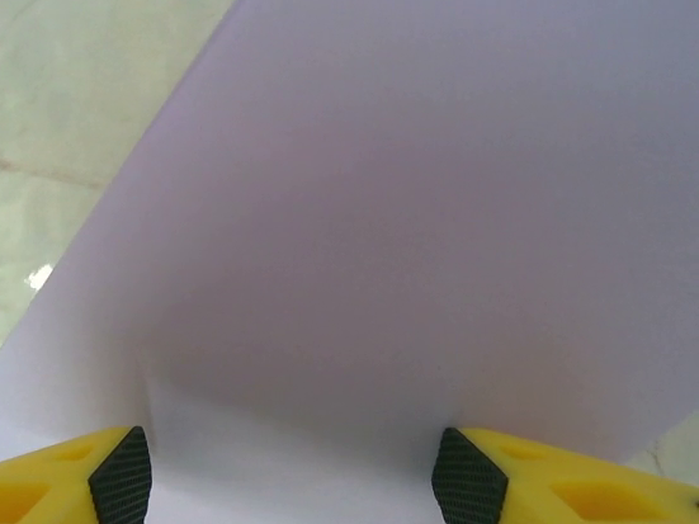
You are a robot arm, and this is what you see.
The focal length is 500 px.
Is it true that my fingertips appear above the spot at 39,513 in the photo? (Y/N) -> Y.
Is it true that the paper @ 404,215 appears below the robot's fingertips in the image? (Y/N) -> N.
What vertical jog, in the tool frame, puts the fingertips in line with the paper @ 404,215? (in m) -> Up 0.045 m.
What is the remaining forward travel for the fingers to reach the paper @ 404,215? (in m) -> About 0.007 m.
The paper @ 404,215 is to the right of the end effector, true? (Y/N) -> Y
